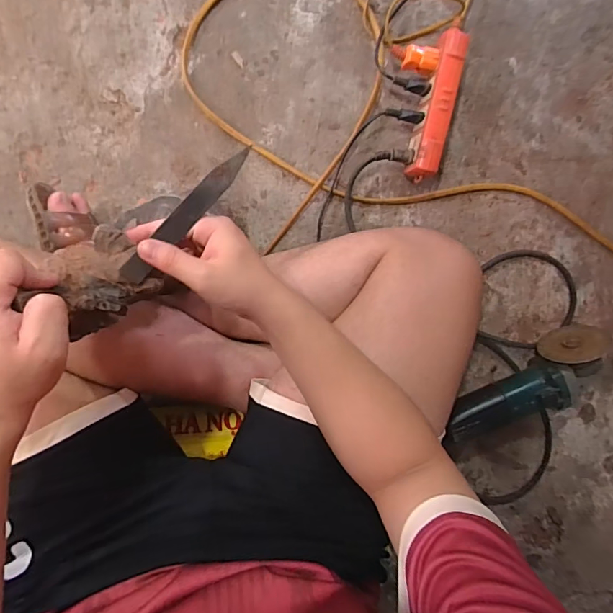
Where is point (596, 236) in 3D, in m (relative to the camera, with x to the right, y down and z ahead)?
(0.437, -0.106, 0.649)

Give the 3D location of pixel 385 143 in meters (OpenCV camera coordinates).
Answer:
(0.116, -0.242, 0.637)

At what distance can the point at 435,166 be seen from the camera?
1.904 feet

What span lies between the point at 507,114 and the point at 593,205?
19.3 centimetres

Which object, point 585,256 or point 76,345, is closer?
point 76,345

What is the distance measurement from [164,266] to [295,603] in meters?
0.295

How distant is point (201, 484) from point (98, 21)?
624mm

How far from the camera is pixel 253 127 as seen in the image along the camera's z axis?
2.044 ft

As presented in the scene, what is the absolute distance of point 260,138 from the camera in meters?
0.623

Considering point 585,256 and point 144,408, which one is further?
point 585,256

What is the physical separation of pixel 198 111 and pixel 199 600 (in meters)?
0.585

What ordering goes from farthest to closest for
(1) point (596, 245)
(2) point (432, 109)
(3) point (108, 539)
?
1. (1) point (596, 245)
2. (2) point (432, 109)
3. (3) point (108, 539)

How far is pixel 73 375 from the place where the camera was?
46.1 cm

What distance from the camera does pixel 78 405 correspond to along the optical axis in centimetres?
44.7

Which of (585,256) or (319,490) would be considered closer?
(319,490)

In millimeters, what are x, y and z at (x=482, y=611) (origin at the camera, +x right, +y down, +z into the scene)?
(112, 193, 279)

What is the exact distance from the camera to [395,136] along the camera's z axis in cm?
63.7

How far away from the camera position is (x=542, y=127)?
62.5 centimetres

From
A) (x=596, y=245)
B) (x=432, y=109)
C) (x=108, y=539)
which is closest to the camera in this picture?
(x=108, y=539)

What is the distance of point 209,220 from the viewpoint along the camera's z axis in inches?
14.42

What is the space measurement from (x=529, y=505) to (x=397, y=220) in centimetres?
49.9

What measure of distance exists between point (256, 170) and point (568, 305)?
1.701 feet

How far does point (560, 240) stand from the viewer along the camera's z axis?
65.3 centimetres
